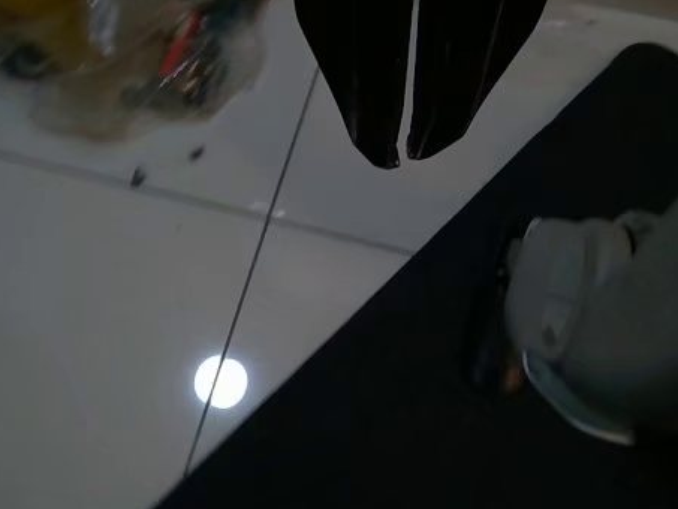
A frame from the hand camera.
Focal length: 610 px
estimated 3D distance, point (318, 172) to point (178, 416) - 30.7 centimeters
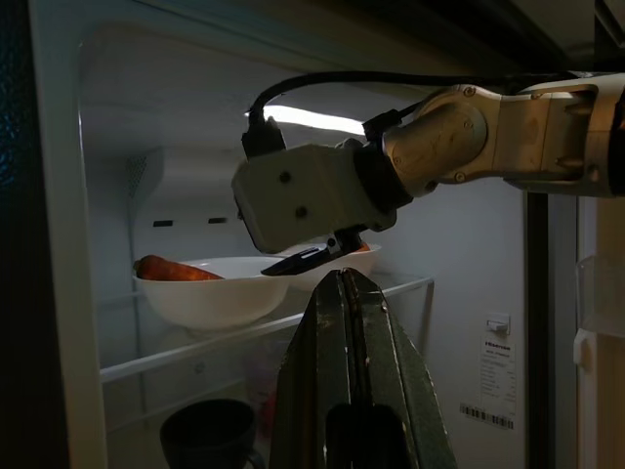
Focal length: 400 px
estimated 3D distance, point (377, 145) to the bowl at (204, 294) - 18.9 centimeters
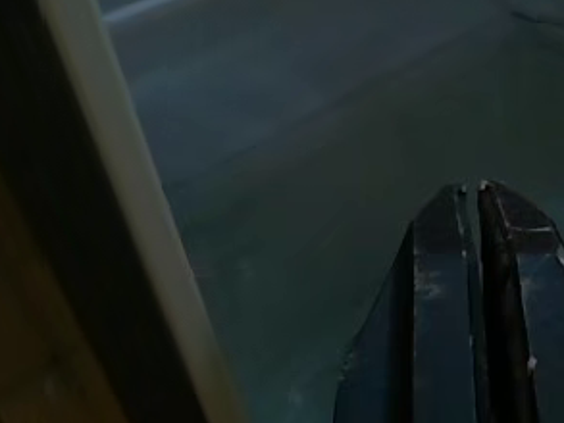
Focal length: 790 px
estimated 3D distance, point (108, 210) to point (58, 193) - 1.3 centimeters
